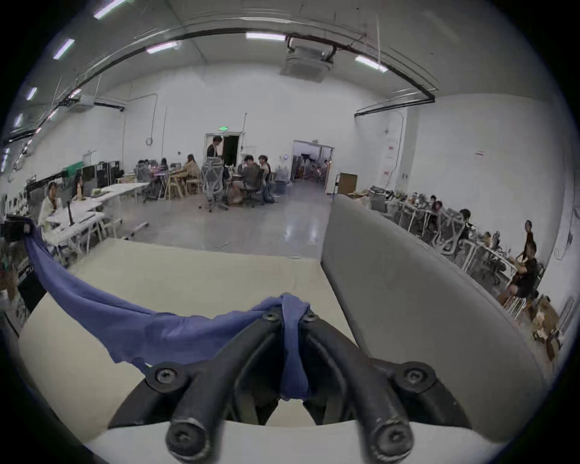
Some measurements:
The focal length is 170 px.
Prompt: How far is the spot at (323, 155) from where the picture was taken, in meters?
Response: About 6.769 m.

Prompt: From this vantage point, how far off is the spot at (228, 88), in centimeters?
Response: About 480.4 cm.

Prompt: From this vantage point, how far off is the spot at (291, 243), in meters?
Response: About 2.743 m.

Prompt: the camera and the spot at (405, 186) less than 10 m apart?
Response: Yes.

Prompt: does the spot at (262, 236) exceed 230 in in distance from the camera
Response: No.

